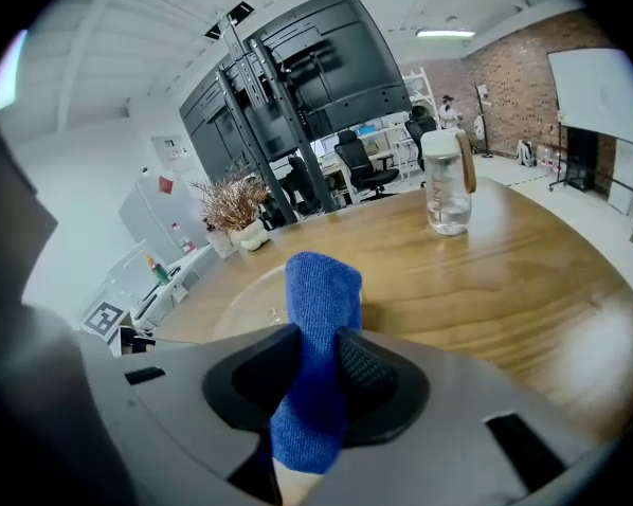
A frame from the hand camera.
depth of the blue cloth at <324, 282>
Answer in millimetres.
around 114 millimetres
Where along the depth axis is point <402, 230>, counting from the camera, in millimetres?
around 288 millimetres
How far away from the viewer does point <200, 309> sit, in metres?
around 0.361 metres
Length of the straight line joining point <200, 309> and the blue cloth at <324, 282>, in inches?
around 16.5 inches
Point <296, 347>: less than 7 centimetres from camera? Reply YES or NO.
NO
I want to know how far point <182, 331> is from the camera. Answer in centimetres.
around 30.9 centimetres
